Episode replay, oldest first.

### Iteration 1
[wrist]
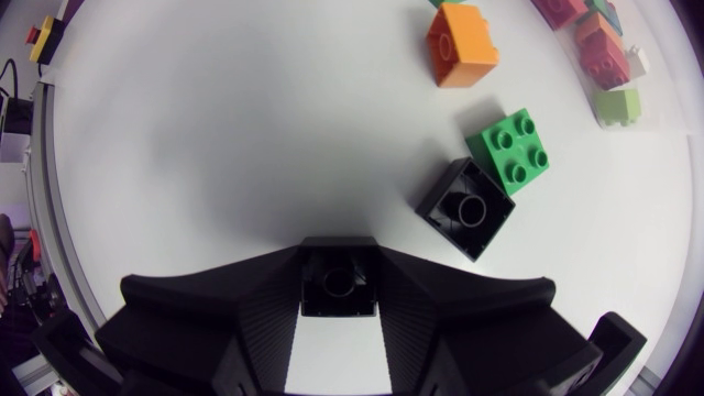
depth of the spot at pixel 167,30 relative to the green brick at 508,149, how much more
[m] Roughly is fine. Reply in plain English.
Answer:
Around 0.03 metres deeper.
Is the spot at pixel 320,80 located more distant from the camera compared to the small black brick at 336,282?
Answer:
Yep
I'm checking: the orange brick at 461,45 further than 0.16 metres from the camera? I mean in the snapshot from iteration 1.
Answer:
Nope

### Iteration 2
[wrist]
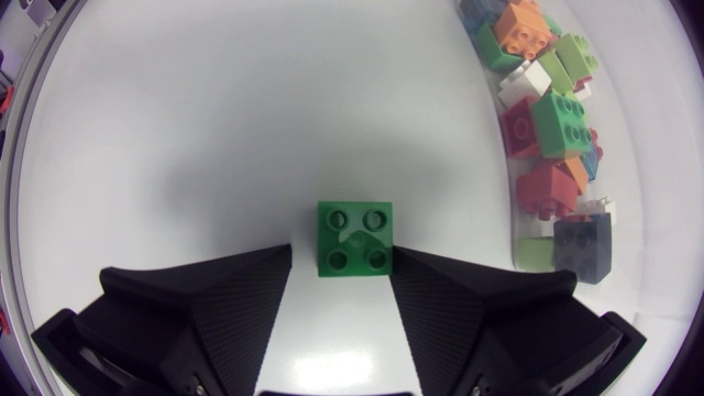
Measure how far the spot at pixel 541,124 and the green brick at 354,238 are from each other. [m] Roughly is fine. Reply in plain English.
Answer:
Best guess: 0.12 metres.
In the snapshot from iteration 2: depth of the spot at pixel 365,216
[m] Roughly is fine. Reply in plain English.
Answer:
It's 0.10 metres away.
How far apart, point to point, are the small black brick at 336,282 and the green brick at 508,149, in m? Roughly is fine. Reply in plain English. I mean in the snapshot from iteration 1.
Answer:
roughly 0.09 metres
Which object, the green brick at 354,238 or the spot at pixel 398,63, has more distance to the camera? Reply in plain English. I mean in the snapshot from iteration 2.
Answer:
Looks like the spot at pixel 398,63.
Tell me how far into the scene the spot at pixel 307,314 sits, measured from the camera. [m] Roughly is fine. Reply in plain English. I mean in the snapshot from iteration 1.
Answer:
Roughly 0.10 metres.
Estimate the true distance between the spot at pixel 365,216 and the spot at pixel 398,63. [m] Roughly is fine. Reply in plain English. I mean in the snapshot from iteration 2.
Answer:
Best guess: 0.10 metres.
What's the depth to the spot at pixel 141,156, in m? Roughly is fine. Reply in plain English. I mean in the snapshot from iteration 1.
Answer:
Looks like 0.13 metres.
